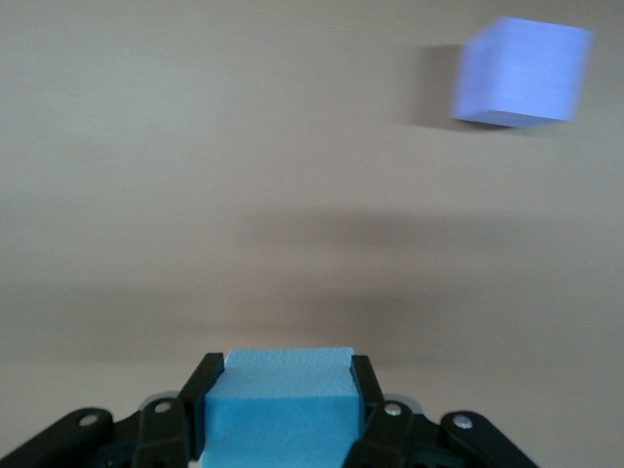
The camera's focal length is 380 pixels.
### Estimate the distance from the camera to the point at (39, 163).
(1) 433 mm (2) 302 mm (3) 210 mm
(2)

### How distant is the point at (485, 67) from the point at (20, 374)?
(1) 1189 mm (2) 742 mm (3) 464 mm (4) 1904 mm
(3)

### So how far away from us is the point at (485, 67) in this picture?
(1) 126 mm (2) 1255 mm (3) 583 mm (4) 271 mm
(4)

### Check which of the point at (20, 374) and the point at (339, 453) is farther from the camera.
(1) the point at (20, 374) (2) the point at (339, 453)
(1)

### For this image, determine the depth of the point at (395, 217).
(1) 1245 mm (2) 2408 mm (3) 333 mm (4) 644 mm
(3)

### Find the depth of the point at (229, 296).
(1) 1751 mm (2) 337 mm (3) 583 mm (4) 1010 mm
(2)

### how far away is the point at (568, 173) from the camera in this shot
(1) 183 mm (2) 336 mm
(2)

